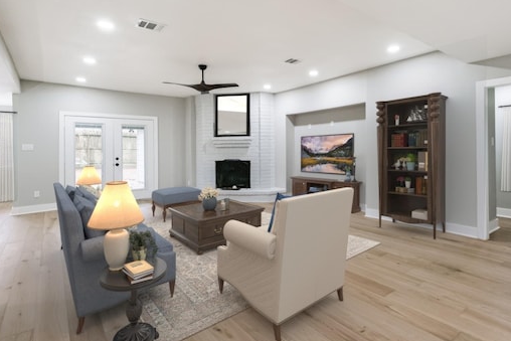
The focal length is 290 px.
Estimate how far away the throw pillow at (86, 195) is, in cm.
322.9
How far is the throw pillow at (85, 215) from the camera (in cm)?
229.7
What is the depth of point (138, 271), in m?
1.83
